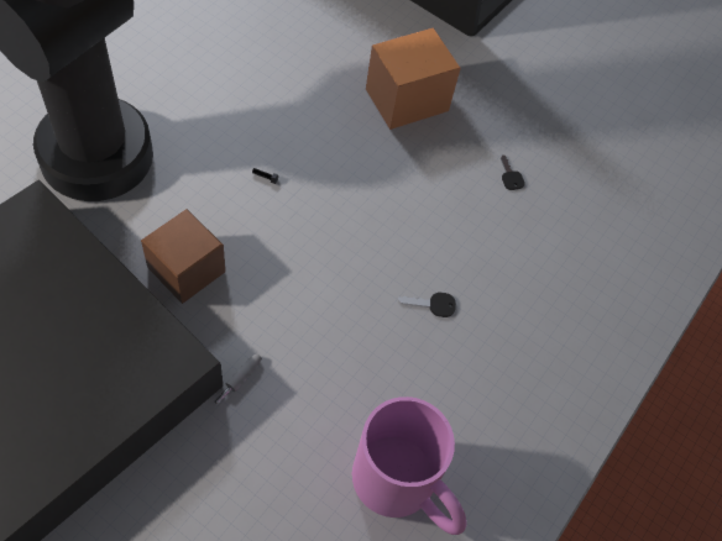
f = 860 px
Prompt: what is distance of the key at <434, 303> to the camera
1: 0.409 metres 2: 0.775 metres
Response: 2

Prompt: What's the depth to the mug at <408, 456>?
1: 1.184 metres 2: 0.414 metres 3: 0.700 metres
Response: 3

Prompt: The block at <184, 256> is how far from the camera?
1: 1.406 metres 2: 0.722 metres 3: 2.739 metres 4: 5.335 metres
Response: 2

Prompt: camera distance: point <254, 441> less than point <428, 168>?
1: Yes 2: No
Response: 1

Prompt: Distance from camera to the box at <412, 78>: does it exceed 0.51 metres?
1: No 2: Yes
Response: 2

Prompt: Tell me how far into the scene point <466, 25> sits, measured from the camera.
1: 3.826 metres 2: 1.892 metres 3: 0.936 metres 4: 0.463 metres
Response: 3

Prompt: Measure how far point <545, 99> and the box at <412, 78> are from each other.
1: 0.079 metres 2: 0.173 metres
Response: 2

